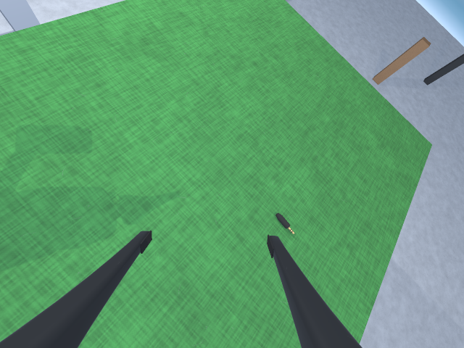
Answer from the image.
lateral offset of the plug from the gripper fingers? right: 98 mm
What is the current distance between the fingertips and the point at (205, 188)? 163 mm
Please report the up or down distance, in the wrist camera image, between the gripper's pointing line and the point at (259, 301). down: 156 mm
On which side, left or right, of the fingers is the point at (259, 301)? right
